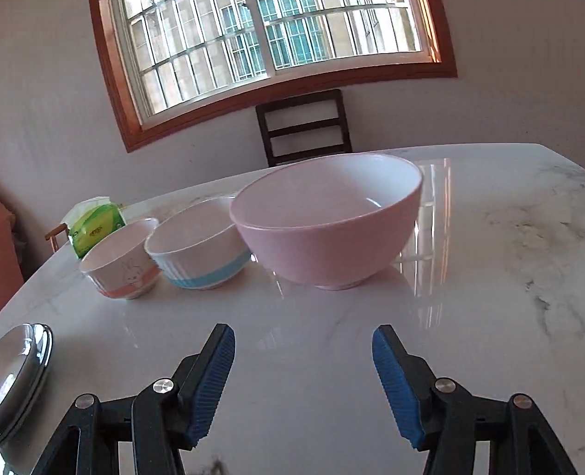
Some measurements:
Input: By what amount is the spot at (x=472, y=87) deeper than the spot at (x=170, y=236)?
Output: 60.6 centimeters.
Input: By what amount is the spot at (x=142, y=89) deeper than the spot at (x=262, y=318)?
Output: 98.3 centimeters.
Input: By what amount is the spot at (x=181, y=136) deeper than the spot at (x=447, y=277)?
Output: 94.2 centimeters.
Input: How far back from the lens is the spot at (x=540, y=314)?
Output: 14.1 centimeters.
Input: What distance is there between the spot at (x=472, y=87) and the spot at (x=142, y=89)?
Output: 156.9 centimeters.
